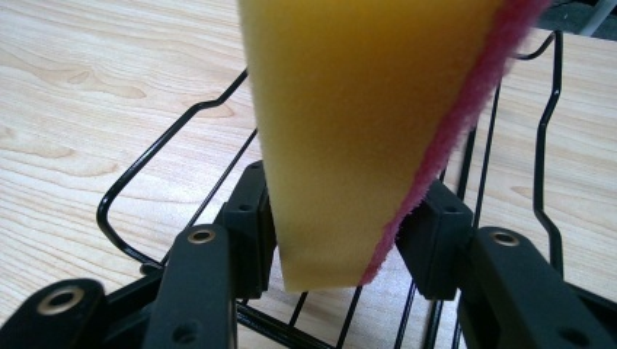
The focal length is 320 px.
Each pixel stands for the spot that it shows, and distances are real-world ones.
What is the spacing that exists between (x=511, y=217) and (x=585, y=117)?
10.2cm

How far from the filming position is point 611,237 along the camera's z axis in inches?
6.19

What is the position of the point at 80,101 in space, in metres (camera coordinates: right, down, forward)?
(-0.156, -0.050, 0.216)

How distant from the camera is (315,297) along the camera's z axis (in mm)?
143

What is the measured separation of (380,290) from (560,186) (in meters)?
0.12

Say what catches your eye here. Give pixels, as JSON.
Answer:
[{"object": "black wire basket", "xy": [146, 211]}]

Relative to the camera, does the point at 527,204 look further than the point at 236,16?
No

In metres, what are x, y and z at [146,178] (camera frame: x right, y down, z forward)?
(-0.092, 0.002, 0.180)

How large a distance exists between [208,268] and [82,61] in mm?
259

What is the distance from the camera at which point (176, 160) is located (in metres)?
0.19

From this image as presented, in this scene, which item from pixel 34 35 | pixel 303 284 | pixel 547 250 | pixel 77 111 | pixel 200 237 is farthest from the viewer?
pixel 34 35

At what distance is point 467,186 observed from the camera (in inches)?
6.88

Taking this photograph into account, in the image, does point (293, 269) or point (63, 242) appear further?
point (63, 242)

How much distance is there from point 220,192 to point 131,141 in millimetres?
72

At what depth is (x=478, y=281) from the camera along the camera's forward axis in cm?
6.6

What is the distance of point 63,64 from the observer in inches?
9.38

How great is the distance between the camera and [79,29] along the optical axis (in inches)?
10.39

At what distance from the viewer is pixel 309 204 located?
2.38 inches
